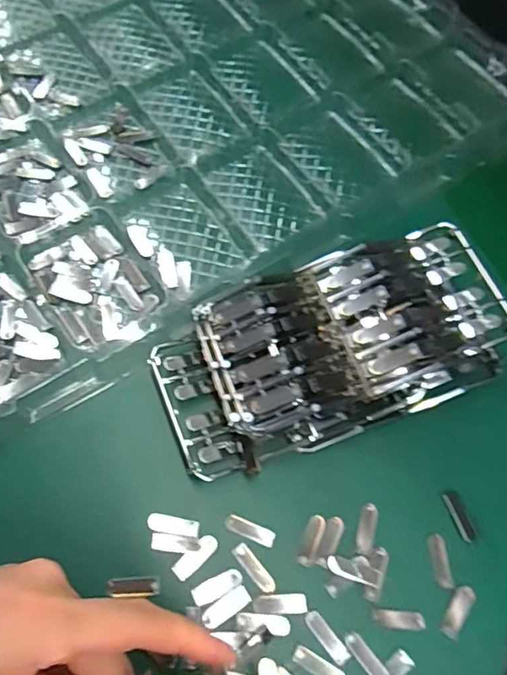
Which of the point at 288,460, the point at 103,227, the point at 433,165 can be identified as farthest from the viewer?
the point at 433,165

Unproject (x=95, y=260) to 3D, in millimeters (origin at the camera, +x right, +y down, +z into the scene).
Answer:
(-112, -53, 340)

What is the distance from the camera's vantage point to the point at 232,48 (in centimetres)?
44.3

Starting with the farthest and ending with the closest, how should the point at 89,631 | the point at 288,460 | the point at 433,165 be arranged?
the point at 433,165
the point at 288,460
the point at 89,631

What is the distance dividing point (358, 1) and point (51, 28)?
28.1 centimetres

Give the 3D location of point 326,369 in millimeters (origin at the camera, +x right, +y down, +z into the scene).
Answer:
(39, 19, 299)

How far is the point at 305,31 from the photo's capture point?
46.4 centimetres

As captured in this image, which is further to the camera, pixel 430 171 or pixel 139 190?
pixel 430 171

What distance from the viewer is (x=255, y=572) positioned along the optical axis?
11.02 inches

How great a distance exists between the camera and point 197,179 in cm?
37.8

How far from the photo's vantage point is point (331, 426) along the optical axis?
12.17 inches

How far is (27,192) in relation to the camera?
0.35m

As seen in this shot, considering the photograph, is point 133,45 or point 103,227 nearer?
point 103,227

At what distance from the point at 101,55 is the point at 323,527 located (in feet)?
1.35

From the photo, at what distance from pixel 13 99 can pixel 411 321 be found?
13.55 inches

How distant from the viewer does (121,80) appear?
411 mm

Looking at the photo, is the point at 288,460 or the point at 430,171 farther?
the point at 430,171

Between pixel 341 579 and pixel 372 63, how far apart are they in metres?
0.40

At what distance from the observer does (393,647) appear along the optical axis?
27.8cm

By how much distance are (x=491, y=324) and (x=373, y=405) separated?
88 millimetres

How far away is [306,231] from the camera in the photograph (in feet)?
1.23

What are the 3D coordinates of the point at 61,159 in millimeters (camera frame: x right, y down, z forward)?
(-147, -135, 369)

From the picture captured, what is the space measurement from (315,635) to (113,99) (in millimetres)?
400
